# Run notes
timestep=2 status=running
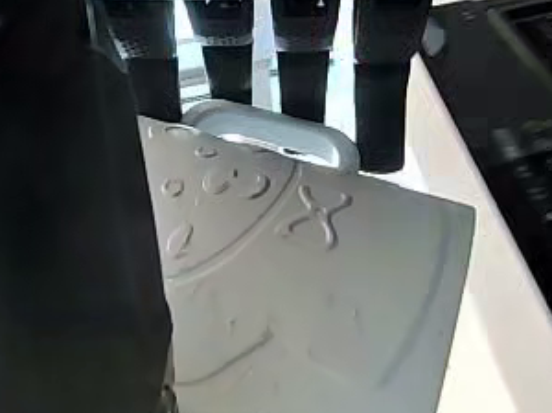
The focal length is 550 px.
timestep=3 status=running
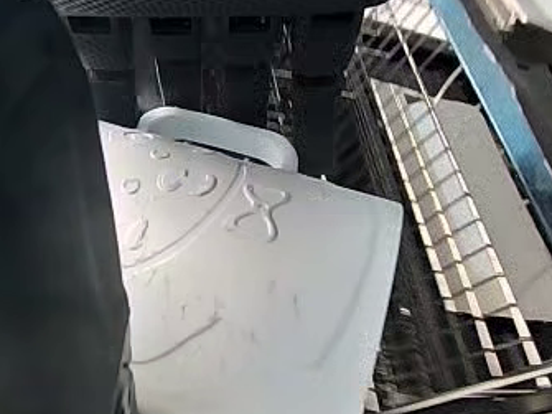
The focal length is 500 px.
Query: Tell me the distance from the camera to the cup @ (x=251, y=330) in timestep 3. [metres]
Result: About 0.093 meters from the camera.
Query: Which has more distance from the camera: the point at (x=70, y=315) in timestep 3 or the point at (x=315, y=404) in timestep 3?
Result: It would be the point at (x=315, y=404) in timestep 3.
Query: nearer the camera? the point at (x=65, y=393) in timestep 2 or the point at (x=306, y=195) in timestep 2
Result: It looks like the point at (x=65, y=393) in timestep 2 is nearer.
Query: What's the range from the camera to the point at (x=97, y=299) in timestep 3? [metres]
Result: I'd estimate 0.064 meters.
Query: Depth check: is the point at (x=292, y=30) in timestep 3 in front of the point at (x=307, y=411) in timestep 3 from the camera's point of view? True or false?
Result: False
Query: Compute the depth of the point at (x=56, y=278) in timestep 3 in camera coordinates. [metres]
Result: The camera is 0.056 meters from the point at (x=56, y=278) in timestep 3.
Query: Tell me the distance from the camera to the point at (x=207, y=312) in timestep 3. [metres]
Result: Depth: 0.094 meters.
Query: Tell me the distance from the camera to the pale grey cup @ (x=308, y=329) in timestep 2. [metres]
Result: I'd say 0.098 meters.
